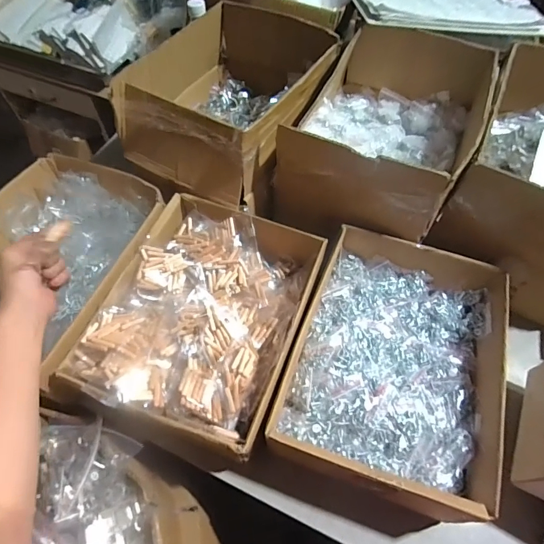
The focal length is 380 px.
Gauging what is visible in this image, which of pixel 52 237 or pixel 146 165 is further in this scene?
pixel 146 165

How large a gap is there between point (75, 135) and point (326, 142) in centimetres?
104.1

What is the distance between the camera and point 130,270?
52.8 cm

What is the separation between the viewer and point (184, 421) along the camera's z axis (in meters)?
0.43

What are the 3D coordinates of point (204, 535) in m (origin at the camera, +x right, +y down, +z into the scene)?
(-0.098, 0.385, 0.561)

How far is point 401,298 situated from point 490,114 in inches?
10.84

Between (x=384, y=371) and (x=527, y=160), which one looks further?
(x=527, y=160)

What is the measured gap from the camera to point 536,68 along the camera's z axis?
0.65 meters

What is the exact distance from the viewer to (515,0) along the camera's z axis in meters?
0.72

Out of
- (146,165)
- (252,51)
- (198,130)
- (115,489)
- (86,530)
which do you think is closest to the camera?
(86,530)

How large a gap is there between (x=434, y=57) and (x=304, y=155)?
349 mm

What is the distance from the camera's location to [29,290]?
44.0cm

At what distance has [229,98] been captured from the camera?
779mm

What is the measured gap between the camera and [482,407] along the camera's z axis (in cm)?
46.3

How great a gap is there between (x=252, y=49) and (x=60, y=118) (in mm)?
797

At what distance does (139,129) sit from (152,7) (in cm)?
65.6

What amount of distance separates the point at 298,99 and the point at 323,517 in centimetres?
57.7

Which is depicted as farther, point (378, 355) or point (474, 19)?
point (474, 19)

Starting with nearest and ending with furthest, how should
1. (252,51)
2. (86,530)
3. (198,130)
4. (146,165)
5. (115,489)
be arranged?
(86,530) < (115,489) < (198,130) < (146,165) < (252,51)

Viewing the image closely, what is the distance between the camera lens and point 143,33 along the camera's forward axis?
1022mm

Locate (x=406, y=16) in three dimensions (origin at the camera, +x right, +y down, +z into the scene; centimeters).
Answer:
(21.6, -41.2, 62.2)

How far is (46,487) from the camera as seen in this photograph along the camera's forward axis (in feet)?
1.39

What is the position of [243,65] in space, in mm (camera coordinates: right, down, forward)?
(-56, -414, 772)
